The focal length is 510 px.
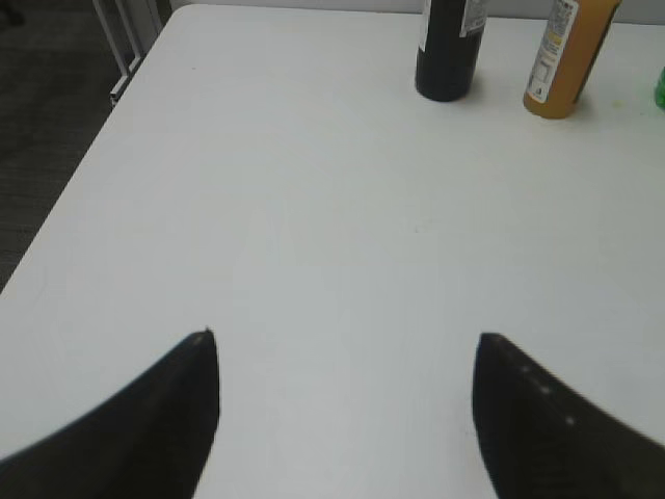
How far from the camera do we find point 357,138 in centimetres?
49.3

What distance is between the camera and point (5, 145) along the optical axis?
5.009 ft

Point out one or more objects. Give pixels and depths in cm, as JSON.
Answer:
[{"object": "juice", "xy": [565, 63], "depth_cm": 46.8}]

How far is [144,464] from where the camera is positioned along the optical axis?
0.081 m

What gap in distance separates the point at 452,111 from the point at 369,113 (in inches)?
3.32

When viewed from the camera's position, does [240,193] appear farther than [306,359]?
Yes

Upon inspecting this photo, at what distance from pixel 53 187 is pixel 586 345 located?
1.427 metres

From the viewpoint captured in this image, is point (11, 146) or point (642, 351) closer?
point (642, 351)

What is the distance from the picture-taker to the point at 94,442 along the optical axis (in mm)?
75

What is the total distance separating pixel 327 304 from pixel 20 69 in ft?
6.148

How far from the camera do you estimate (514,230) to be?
41.7 cm

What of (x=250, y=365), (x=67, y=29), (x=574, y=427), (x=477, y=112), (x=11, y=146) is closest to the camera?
(x=574, y=427)

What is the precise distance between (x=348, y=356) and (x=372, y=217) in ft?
0.417

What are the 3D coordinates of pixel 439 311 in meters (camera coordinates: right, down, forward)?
(0.077, 0.057, 0.368)

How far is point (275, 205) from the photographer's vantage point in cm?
43.7

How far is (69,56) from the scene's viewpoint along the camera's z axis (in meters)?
1.826

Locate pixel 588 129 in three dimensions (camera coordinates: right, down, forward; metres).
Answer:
(0.249, -0.100, 0.501)

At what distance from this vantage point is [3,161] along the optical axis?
148.1cm
